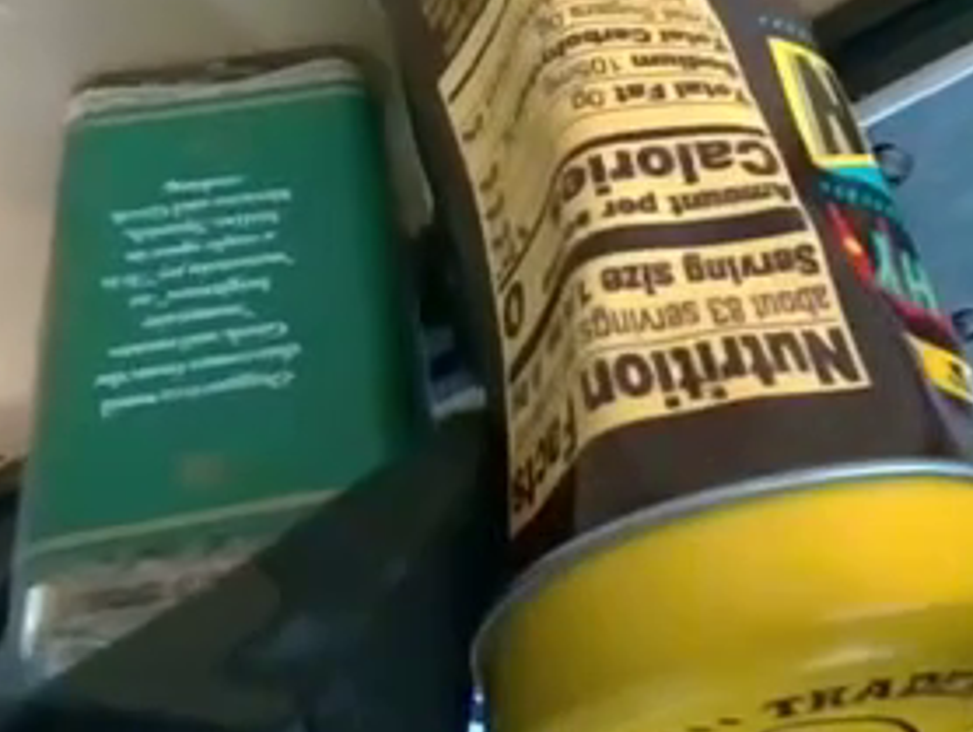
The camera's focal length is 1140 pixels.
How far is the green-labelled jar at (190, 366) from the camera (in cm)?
13.0
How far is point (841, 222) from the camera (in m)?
0.100
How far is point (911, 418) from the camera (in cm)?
8.6
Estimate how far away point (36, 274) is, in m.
0.186
